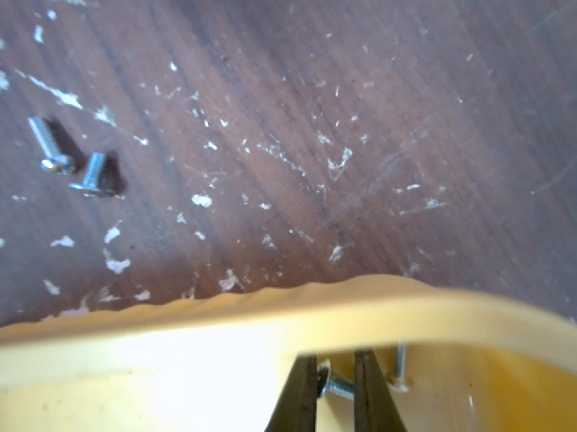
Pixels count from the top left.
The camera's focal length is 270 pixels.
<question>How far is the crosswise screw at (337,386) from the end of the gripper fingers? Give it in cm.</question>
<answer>My estimate: 0.8 centimeters.</answer>
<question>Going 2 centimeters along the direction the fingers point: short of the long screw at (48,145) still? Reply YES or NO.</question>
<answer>YES.</answer>
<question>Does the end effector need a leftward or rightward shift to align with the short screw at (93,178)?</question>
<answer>Left for the short screw at (93,178).</answer>
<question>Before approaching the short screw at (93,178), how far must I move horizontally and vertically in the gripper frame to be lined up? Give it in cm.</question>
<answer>You'd move 8.7 centimeters to the left and 5.5 centimeters up.</answer>
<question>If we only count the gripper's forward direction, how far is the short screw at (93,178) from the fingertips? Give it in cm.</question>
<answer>Around 2.9 centimeters to go.</answer>
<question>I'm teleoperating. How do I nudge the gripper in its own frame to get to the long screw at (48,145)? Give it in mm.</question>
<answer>In the end effector's own frame, reaching the long screw at (48,145) takes a move of 107 millimeters to the left, 65 millimeters up and 38 millimeters forward.</answer>
